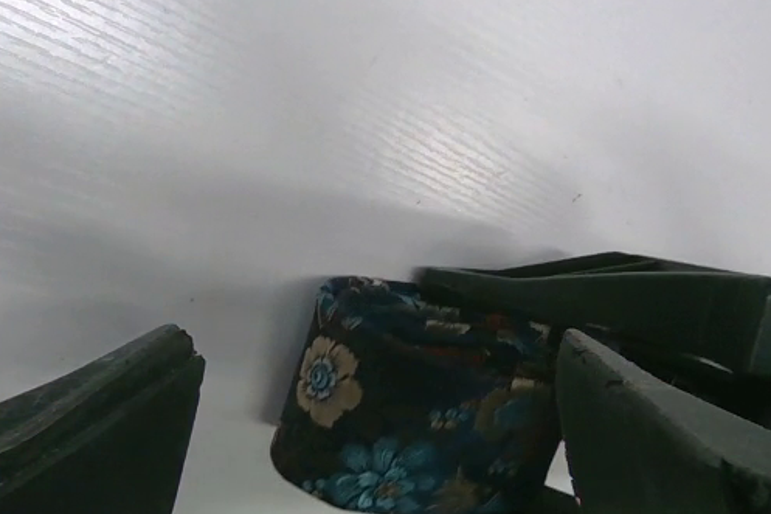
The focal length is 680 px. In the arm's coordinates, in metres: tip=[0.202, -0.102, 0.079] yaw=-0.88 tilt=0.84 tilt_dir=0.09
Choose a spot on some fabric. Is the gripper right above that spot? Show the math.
Fabric: at (421, 423)
Where the gripper would land: (257, 272)
Gap right in the picture ≈ 0.024 m
Gap up in the picture ≈ -0.033 m
Picture right, in the arm's axes = (cos(yaw), sin(yaw)) = (cos(-0.88), sin(-0.88)) = (0.637, -0.771)
Picture up, in the arm's axes = (-sin(yaw), cos(yaw)) = (0.771, 0.637)
Move = gap right × picture right + gap up × picture up = 0.024 × (0.637, -0.771) + (-0.033) × (0.771, 0.637) = (-0.010, -0.040) m
Goal = tip + move = (0.202, -0.102) + (-0.010, -0.040) = (0.192, -0.142) m
Distance to move = √((-0.010)² + (-0.040)²) = 0.041 m
Lined up (within 0.02 m)? 0.041 ≥ 0.02, so no
